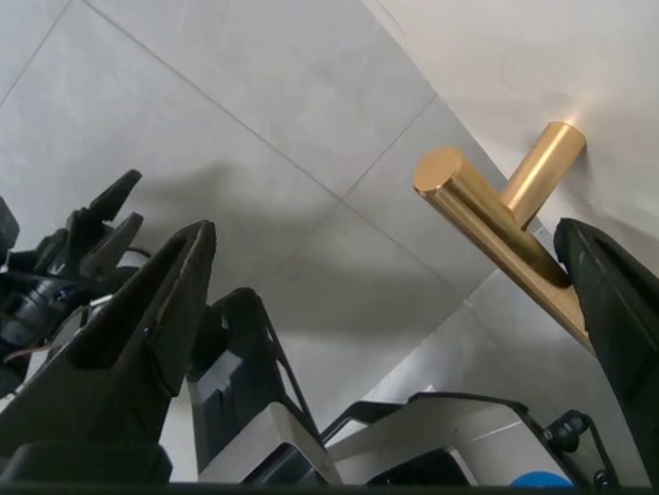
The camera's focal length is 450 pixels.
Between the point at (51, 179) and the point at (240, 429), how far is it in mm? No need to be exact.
368
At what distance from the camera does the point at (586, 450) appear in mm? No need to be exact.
479
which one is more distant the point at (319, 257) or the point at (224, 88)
point at (319, 257)
